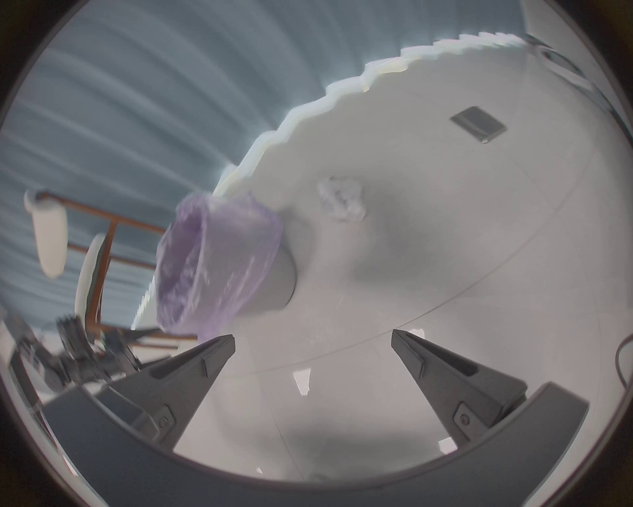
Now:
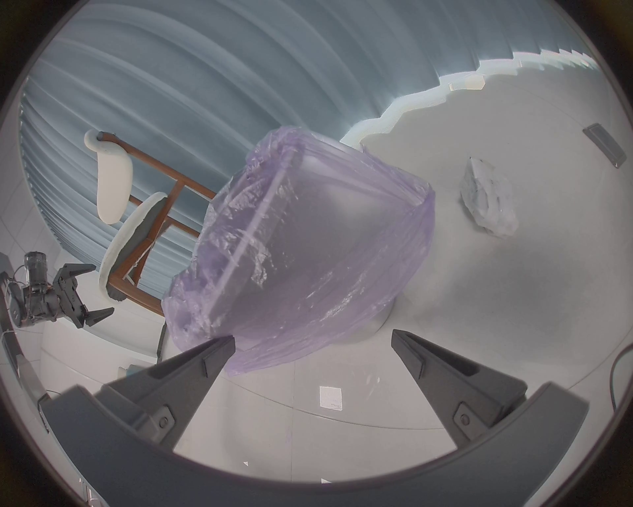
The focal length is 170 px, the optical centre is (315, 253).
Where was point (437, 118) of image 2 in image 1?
[321, 129]
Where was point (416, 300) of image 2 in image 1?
[307, 272]
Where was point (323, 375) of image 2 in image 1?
[267, 338]
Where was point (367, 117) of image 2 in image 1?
[267, 130]
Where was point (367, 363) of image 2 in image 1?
[290, 320]
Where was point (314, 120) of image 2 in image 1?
[220, 141]
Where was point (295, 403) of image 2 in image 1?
[257, 367]
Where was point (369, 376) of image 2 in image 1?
[293, 327]
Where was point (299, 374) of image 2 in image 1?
[253, 345]
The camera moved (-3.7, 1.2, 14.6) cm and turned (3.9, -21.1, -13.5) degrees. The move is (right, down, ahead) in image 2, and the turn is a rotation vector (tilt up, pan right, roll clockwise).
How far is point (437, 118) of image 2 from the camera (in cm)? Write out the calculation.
Match in image 1: (321, 129)
Lens distortion: too large to triangulate
Estimated depth ≈ 31.7 cm
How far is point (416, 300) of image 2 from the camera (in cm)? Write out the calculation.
Match in image 1: (307, 272)
Lens distortion: too large to triangulate
Estimated depth ≈ 21.8 cm
